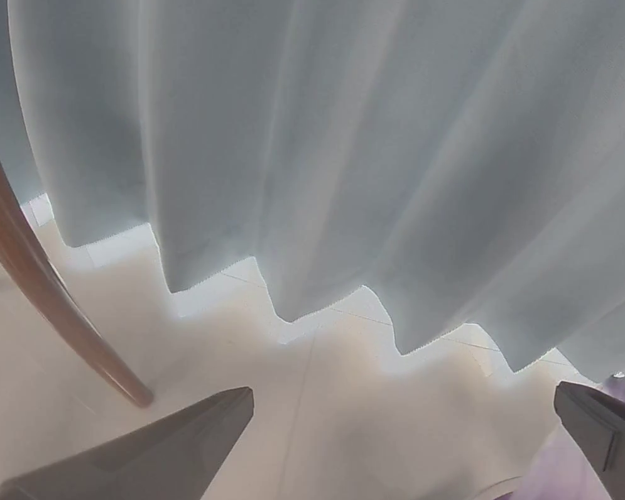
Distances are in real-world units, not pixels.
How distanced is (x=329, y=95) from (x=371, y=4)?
8.0cm

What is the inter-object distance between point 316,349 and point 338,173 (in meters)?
0.313

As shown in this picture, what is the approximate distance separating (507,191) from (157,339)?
1.586ft

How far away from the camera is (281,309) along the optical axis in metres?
0.448

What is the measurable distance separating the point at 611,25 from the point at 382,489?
22.41 inches

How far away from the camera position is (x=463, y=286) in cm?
33.5

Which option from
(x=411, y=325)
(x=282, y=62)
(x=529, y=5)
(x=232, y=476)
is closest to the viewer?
(x=529, y=5)

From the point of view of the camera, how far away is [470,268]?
12.80 inches

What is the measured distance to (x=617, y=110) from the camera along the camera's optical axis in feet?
0.521

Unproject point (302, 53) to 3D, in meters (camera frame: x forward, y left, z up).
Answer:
(0.282, 0.017, 0.185)

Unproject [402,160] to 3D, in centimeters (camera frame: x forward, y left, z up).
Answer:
(29.9, -8.6, 8.7)

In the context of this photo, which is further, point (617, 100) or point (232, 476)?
point (232, 476)

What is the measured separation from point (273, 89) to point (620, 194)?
0.431m

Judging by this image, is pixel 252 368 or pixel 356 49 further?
pixel 252 368

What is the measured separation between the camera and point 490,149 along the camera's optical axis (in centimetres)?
28.8

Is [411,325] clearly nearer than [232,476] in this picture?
No

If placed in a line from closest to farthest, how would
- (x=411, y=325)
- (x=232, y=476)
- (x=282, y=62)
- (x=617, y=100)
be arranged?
(x=617, y=100)
(x=282, y=62)
(x=232, y=476)
(x=411, y=325)

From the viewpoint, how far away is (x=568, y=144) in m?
0.203

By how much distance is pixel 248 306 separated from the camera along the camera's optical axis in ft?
1.705

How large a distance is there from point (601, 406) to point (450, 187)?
32.1 cm

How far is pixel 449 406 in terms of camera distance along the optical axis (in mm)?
457

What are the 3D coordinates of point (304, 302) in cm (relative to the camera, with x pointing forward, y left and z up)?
(43.7, 1.1, -6.9)

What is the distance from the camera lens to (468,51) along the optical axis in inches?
8.61
